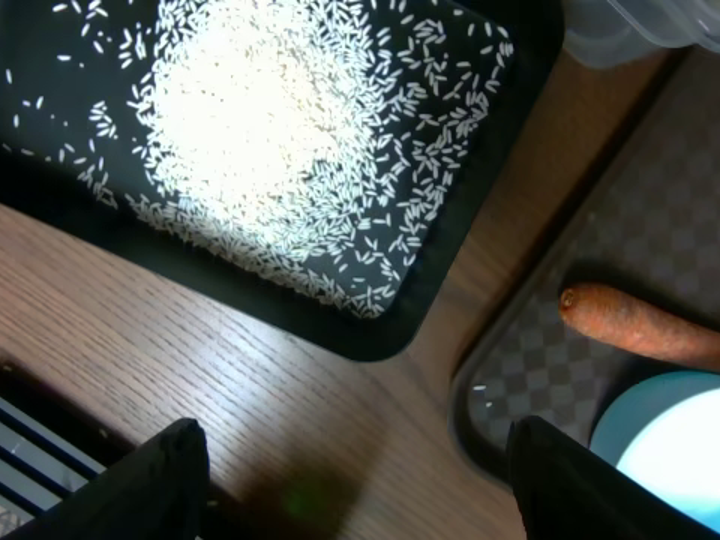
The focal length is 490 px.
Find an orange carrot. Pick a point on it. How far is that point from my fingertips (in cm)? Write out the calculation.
Where the fingertips would meet: at (350, 443), depth ≈ 9.5 cm
Orange carrot: at (602, 312), depth ≈ 23.9 cm
Ahead = object depth − fingertip depth = 23.9 − 9.5 = 14.4 cm
Right of the fingertips ≈ 12.2 cm
Down from the fingertips ≈ -1.3 cm
Distance = √(ahead² + right² + down²) = √(14.4² + 12.2² + (-1.3)²) = 18.9 cm
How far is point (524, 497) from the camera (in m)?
0.090
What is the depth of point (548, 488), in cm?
7.9
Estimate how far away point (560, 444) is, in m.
0.078
